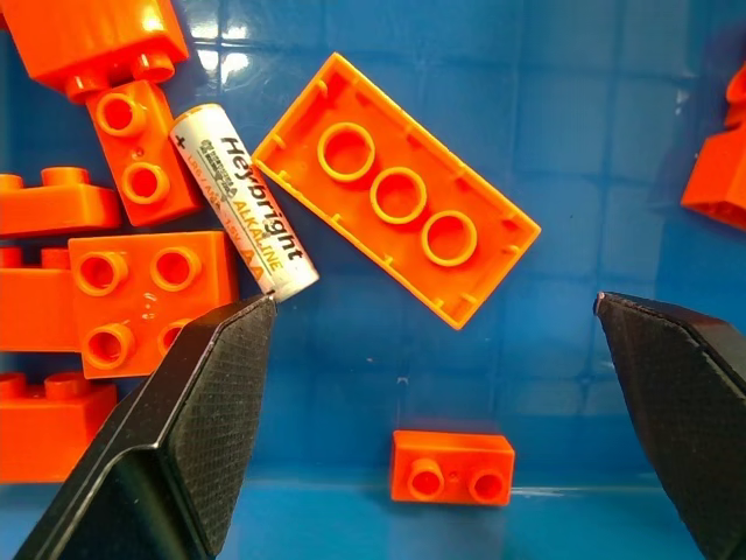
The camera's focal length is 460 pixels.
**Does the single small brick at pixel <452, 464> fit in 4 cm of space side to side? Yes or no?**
Yes

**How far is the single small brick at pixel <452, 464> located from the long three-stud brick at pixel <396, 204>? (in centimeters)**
7.0

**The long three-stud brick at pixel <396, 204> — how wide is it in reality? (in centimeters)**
3.2

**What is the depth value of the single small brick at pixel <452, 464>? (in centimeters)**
12.2

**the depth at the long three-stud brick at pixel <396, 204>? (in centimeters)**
11.5

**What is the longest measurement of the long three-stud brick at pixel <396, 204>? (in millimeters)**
66

